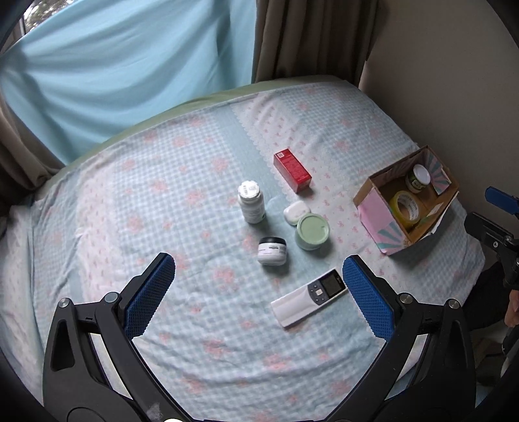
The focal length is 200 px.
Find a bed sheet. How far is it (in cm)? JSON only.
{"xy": [161, 189], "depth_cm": 47.0}
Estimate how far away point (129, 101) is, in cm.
68.9
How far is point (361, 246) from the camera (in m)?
0.409
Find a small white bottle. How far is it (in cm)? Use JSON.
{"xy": [251, 201], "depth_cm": 36.1}
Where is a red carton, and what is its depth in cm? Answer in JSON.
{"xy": [287, 164], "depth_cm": 46.7}
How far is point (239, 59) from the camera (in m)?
0.772
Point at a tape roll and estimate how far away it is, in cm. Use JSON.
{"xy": [404, 205], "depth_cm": 43.8}
